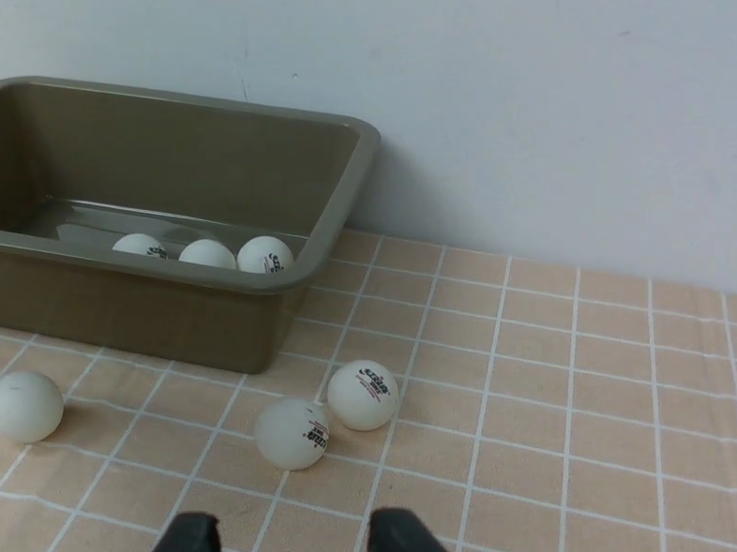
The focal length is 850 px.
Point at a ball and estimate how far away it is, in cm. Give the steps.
Position in the image: (22, 396)
Edge pixels: (11, 438), (39, 373)
Size in the image = √((39 - 11)² + (438 - 373)²) = 71 px
True size ≈ 3.9 cm
Depth = focal length × true size / size in the image = 850 × 3.9 / 71 = 46.7 cm
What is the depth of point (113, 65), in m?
0.666
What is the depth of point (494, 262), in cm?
63.0
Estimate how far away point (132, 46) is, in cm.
65.1
